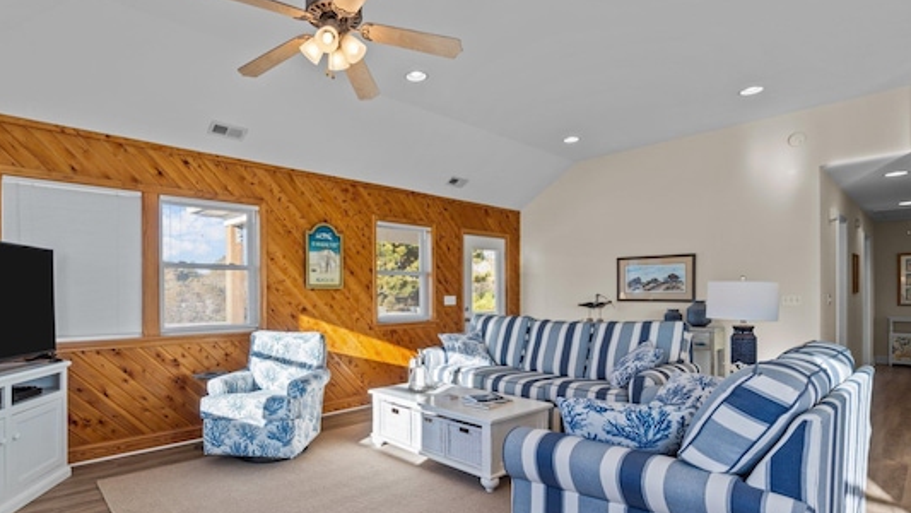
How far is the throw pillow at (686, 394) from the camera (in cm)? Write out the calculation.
Edge pixels: (650, 402), (721, 379)
Real size ≈ 31.0 cm
Size in the image = √((721 − 650)² + (402 − 379)²) = 75 px
Focal length ≈ 500 px
Distance from the camera = focal length × real size ÷ size in the image = 500 × 31.0 ÷ 75 = 206.7 cm
